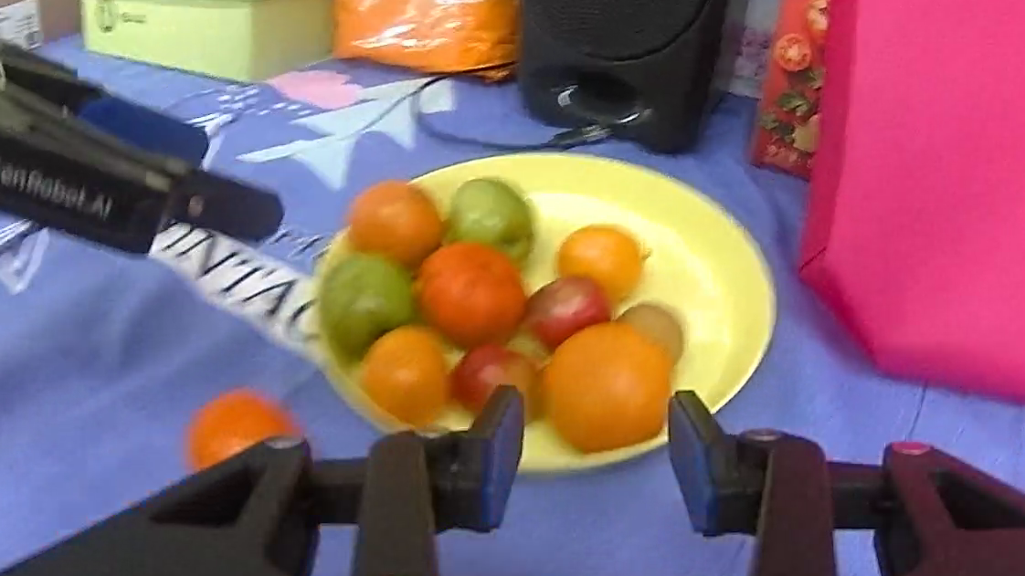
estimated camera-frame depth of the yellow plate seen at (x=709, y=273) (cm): 29
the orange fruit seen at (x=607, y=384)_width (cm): 4
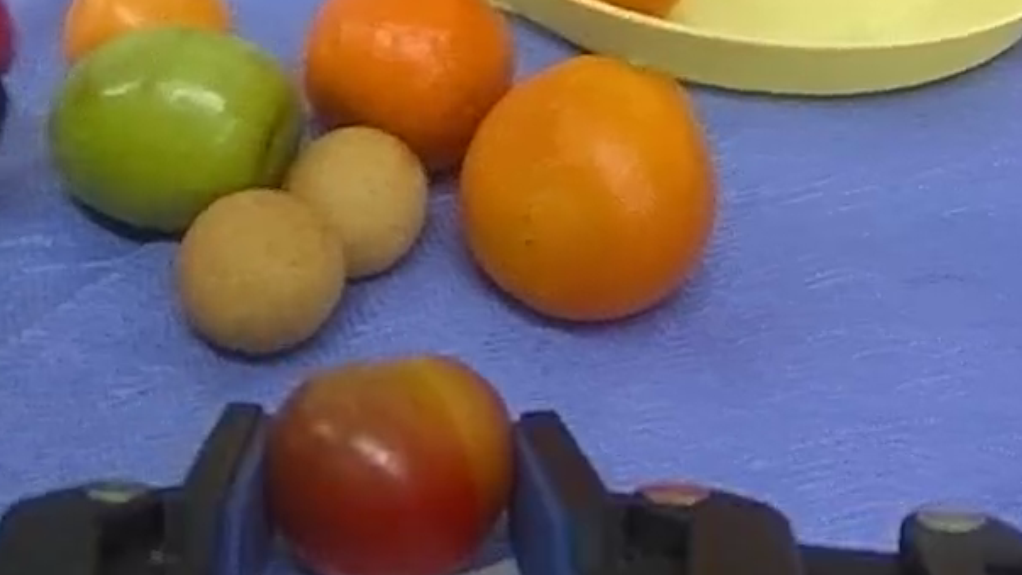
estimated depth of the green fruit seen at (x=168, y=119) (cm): 21
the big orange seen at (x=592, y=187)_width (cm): 4
